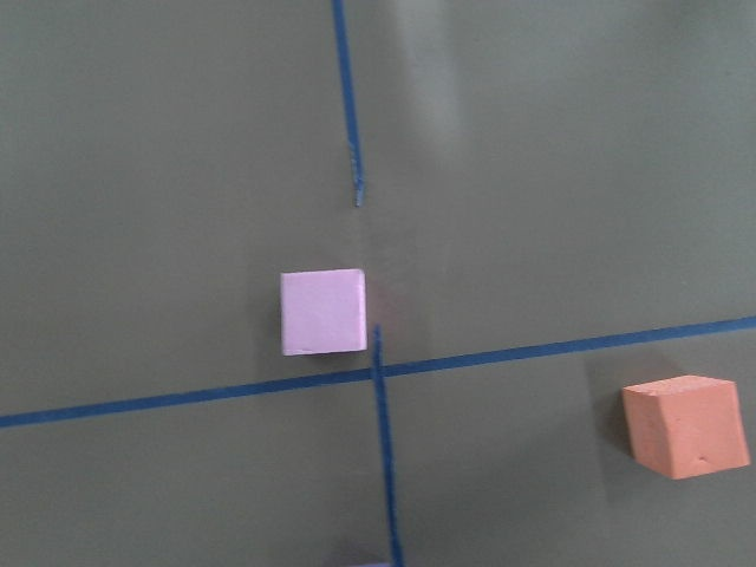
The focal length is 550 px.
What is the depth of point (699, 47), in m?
0.465
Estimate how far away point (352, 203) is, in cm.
44.9
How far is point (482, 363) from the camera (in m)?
0.444
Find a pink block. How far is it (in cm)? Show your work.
Pixel: (321, 301)
Edge pixels: (322, 271), (324, 353)
Size in the image = √((324 - 322)² + (353 - 271)²) = 82 px
Real size ≈ 5.8 cm
Distance from the camera = focal length · real size / size in the image = 550 · 5.8 / 82 = 38.9 cm
